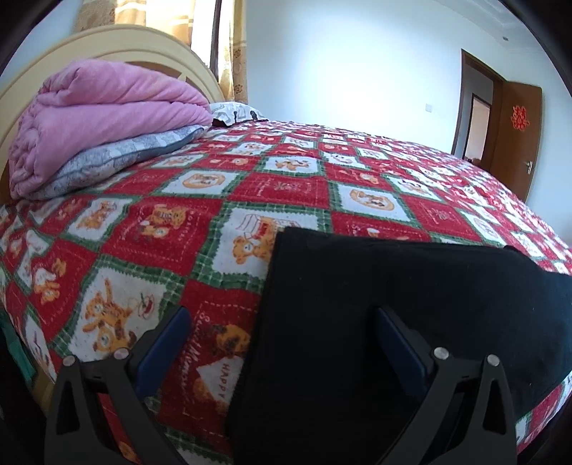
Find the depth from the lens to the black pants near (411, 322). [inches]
Approximately 3.6 in.

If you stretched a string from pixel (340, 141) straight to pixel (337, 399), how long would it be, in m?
Approximately 0.656 m.

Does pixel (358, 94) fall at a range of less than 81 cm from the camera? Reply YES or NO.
NO.

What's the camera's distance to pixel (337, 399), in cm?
Approximately 7.2 cm.

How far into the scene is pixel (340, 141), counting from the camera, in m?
Approximately 0.588 m.

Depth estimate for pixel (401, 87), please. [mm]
Approximately 1602 mm.

